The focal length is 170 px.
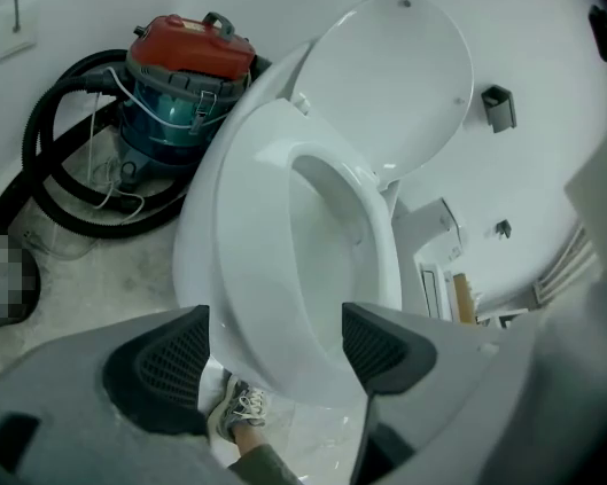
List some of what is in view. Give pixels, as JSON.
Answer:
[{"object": "shoe", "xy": [238, 408]}]

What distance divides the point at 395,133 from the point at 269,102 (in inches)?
11.81

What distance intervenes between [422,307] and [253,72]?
104.0 centimetres

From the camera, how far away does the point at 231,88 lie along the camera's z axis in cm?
28.9

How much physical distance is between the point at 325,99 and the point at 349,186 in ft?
0.590

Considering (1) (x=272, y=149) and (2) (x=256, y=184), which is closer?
(2) (x=256, y=184)

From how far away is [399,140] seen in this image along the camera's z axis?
0.347 meters

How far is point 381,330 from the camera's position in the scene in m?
0.063

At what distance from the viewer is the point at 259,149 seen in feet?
0.533

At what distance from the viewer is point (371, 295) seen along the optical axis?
0.938 feet

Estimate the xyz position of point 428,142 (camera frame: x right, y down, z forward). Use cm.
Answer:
(31.7, -23.4, 34.5)

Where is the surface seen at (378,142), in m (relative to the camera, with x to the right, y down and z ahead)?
(0.178, -0.224, 0.350)

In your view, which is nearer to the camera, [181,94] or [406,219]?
[181,94]

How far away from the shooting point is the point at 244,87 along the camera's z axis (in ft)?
1.079

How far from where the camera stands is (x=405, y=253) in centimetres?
76.0

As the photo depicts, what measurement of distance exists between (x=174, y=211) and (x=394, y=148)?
62.9cm

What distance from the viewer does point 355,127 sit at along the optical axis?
318mm

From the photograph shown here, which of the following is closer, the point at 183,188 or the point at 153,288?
the point at 153,288
